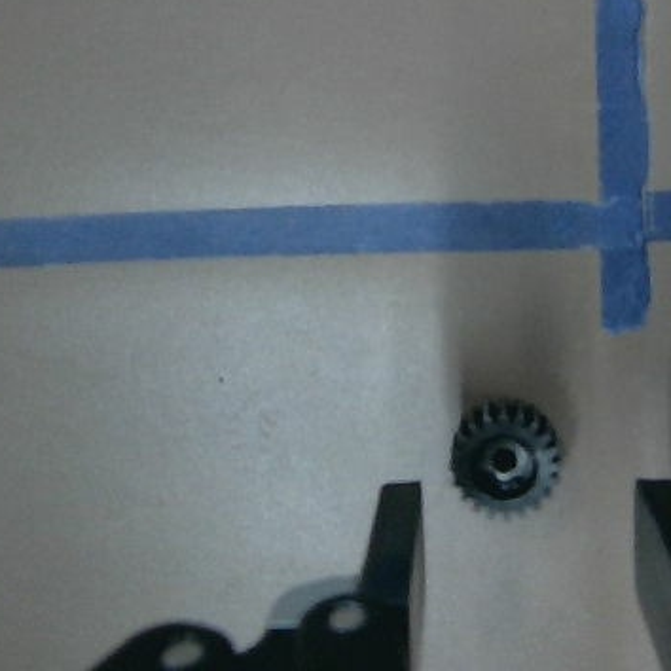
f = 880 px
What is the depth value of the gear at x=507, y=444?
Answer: 17.5 cm
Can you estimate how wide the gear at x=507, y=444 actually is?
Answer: 2.2 cm
